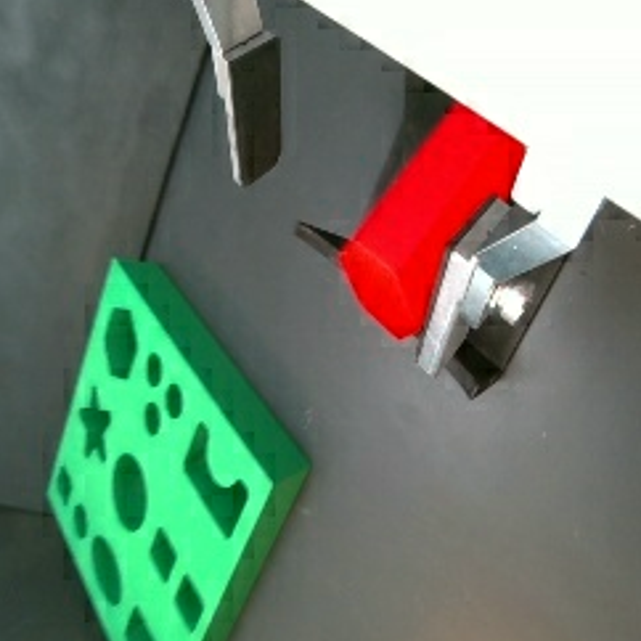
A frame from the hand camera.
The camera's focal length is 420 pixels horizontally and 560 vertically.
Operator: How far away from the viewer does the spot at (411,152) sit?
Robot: around 27.7 cm
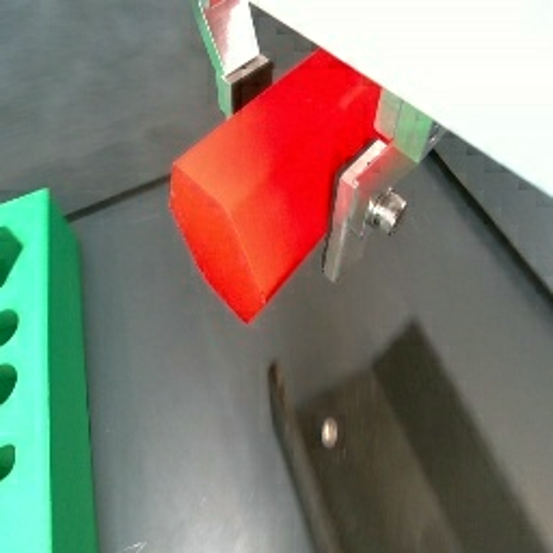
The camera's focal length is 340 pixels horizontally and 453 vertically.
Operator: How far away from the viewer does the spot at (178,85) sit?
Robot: around 32.3 cm
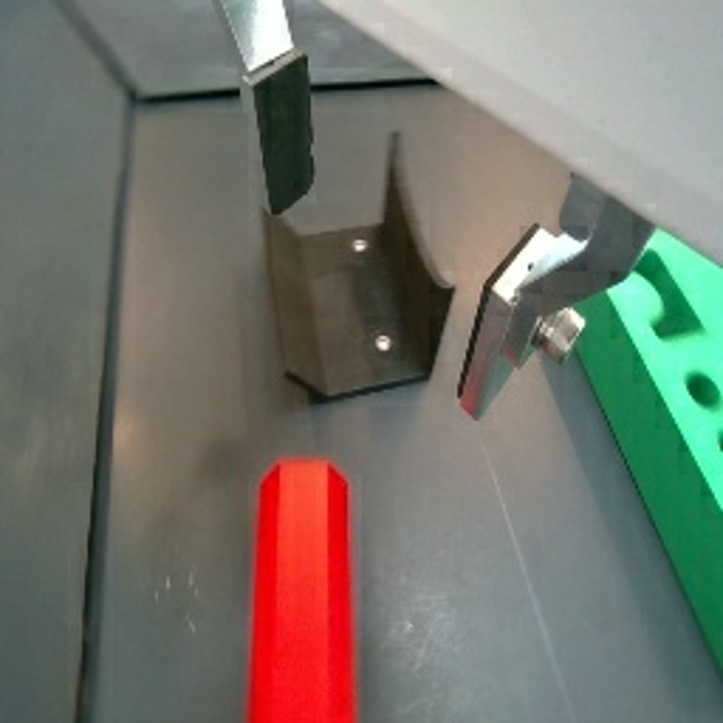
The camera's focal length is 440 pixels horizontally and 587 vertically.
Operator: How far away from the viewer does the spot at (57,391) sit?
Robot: around 26.7 cm
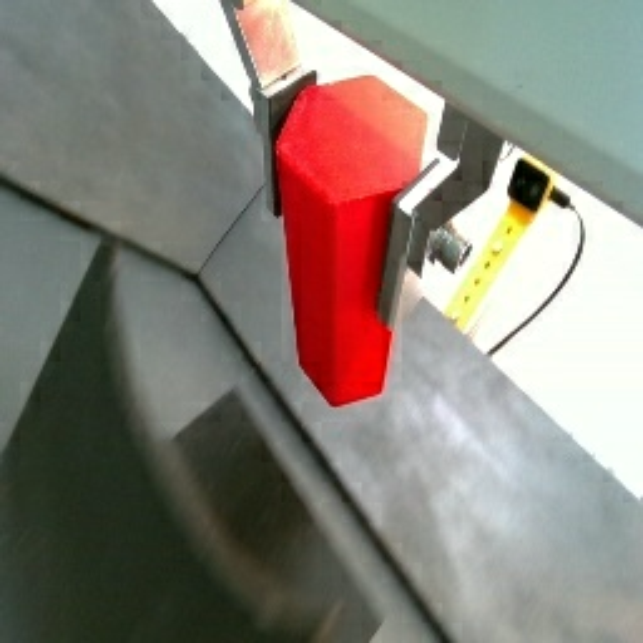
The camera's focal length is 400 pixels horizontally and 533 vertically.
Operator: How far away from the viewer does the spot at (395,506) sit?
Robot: around 30.9 cm
